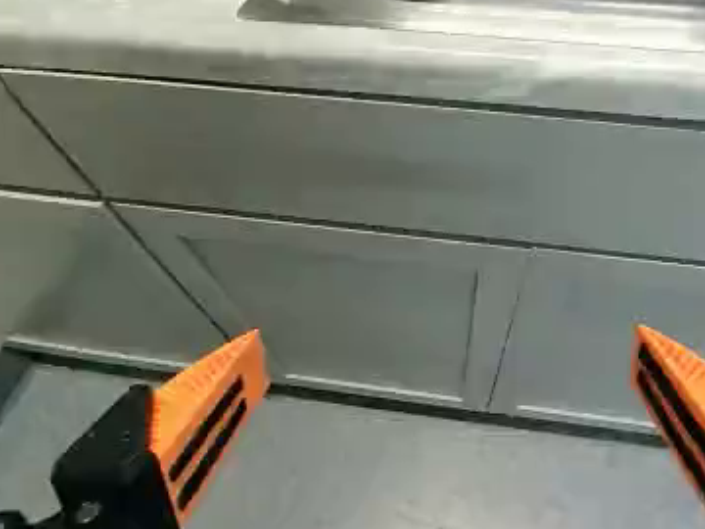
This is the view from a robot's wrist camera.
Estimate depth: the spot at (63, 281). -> It's 777 millimeters away.
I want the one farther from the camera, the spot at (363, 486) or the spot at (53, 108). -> Looks like the spot at (363, 486).
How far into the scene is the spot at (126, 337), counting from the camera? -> Around 963 millimeters.
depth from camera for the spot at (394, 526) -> About 902 millimeters from the camera.
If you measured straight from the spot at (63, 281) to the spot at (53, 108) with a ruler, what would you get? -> Somewhere around 409 millimeters.
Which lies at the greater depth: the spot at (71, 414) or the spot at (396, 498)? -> The spot at (71, 414) is deeper.
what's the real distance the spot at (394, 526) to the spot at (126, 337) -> Straight line: 605 millimeters.
